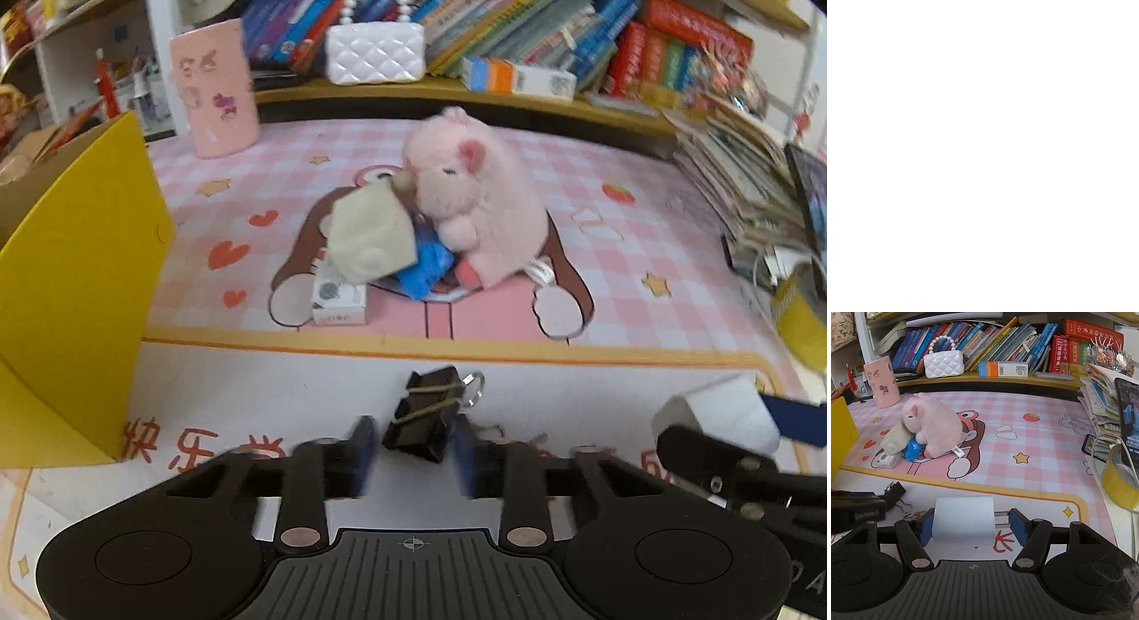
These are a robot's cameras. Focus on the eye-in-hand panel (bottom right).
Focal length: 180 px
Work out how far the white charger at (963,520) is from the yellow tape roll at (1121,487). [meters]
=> 0.209 meters
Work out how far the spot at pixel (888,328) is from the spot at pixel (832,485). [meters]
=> 0.651 meters
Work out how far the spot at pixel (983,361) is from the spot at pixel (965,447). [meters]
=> 0.367 meters
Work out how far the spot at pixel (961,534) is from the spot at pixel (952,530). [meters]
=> 0.007 meters
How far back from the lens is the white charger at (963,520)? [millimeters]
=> 122 millimeters
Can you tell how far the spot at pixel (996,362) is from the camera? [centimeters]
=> 46.7 centimeters
